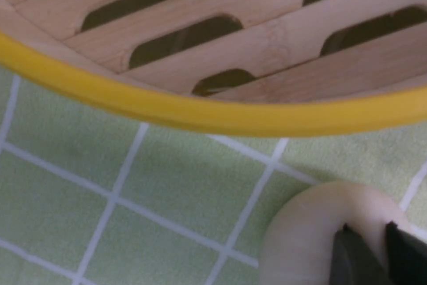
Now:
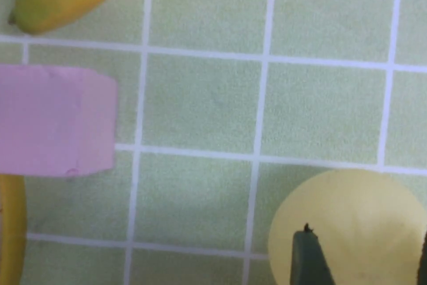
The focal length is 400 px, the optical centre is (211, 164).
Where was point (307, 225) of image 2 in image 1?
moved
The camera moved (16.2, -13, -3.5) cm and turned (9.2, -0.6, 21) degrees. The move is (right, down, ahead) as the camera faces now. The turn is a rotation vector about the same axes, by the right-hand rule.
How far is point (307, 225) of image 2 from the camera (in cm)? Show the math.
Match in image 1: it moved, so can't triangulate
Estimated depth ≈ 13.3 cm
